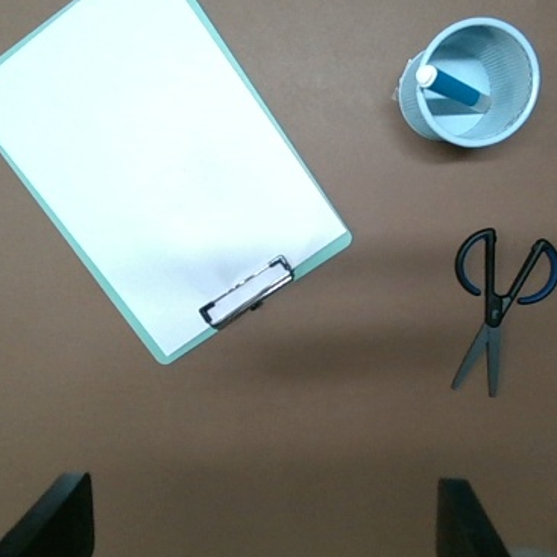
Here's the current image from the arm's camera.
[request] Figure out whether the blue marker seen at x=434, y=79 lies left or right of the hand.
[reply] Right
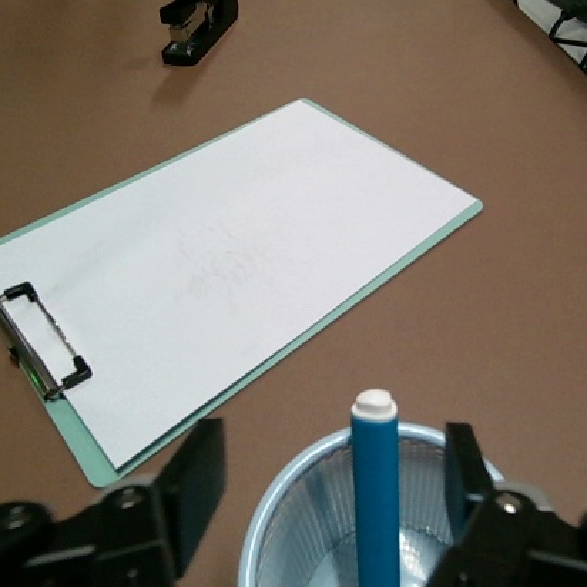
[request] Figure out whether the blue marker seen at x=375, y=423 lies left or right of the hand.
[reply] Right
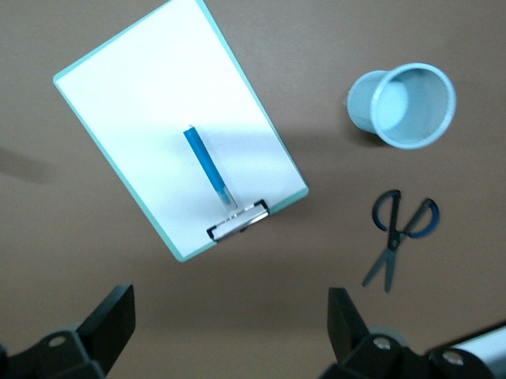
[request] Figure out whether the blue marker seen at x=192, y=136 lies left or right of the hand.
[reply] Left
